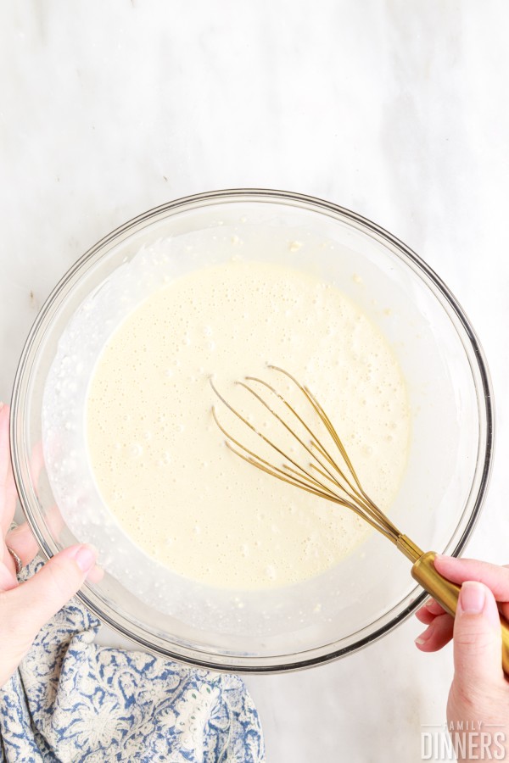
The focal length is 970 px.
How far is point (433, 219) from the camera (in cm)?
53.8
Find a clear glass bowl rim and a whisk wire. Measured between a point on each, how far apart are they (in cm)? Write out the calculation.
Clear glass bowl rim: pixel (407, 259), depth ≈ 50.9 cm
Whisk wire: pixel (313, 450), depth ≈ 52.5 cm
Difference in the image plane ≈ 11.3 cm
Depth difference = 52.5 − 50.9 = 1.6 cm
Straight-line distance = √(difference in the image plane² + depth difference²) = √(11.3² + 1.6²) = 11.4 cm
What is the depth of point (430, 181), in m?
0.54
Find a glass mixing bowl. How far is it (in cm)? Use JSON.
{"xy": [418, 498], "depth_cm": 52.9}
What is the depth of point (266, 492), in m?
0.52
